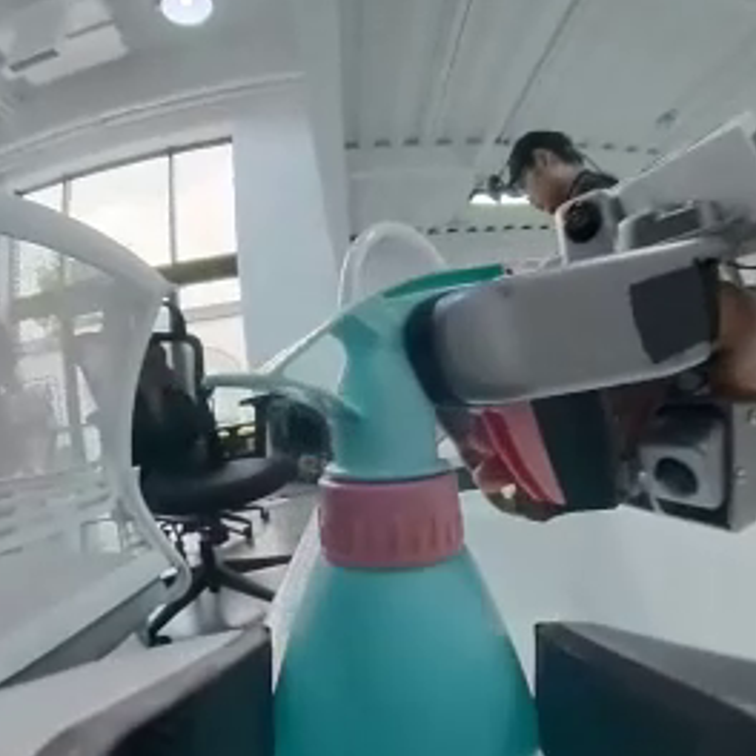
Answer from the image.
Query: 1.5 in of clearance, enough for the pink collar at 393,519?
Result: Yes
